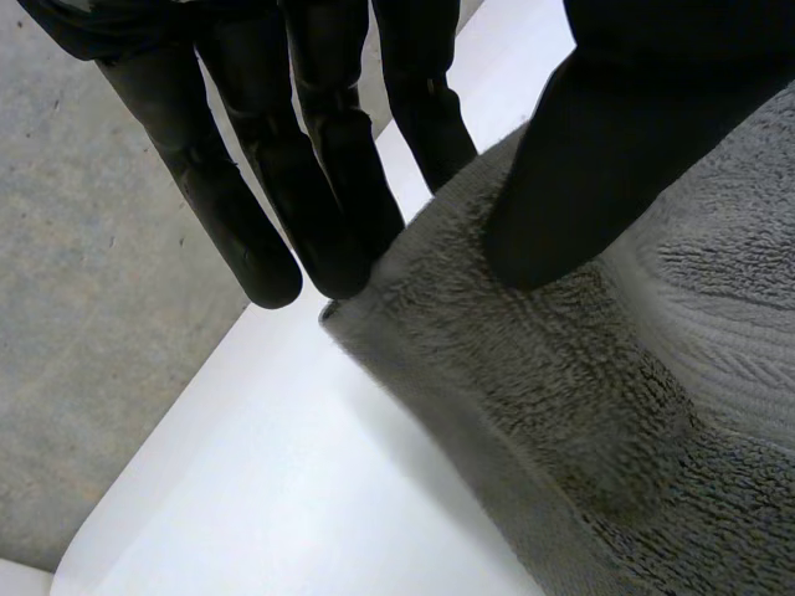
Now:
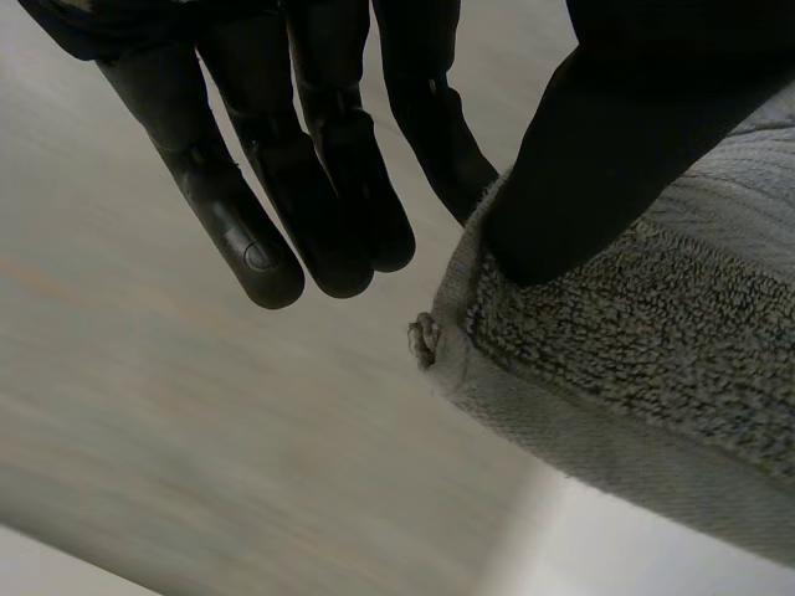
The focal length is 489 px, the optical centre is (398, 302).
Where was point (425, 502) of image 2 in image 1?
[58, 355]
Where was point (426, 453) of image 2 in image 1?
[67, 302]
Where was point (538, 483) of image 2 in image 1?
[205, 353]
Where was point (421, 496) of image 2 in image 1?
[54, 348]
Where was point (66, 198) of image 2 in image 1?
out of view
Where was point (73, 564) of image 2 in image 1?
out of view
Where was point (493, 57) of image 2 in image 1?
out of view
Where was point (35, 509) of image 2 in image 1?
out of view
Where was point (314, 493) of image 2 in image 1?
out of view
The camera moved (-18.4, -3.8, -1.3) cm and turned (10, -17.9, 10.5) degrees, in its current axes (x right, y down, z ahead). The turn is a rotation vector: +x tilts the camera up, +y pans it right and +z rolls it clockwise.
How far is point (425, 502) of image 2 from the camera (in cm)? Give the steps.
Match in image 1: (58, 355)
Lens distortion: small
Without the rotation = (58, 355) rotated by (-10, 17.9, -10.5) degrees = (260, 473)
Shift in x = 260 − 425 = -165 px
Pixels from centre = 260 − 398 = -138 px
Depth = (focal length × move right − pixels from centre × move ahead) / shift = (489 × (-18.4) − (-138) × (-1.3)) / (-165) = (-8997.6 − 179.4) / (-165) = -9177 / (-165) = 55.6 cm
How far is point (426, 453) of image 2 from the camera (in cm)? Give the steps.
Match in image 1: (67, 302)
Lens distortion: small
Without the rotation = (67, 302) rotated by (-10, 17.9, -10.5) degrees = (263, 423)
Shift in x = 263 − 426 = -163 px
Pixels from centre = 263 − 398 = -135 px
Depth = (focal length × move right − pixels from centre × move ahead) / shift = (489 × (-18.4) − (-135) × (-1.3)) / (-163) = (-8997.6 − 175.5) / (-163) = -9173.1 / (-163) = 56.3 cm
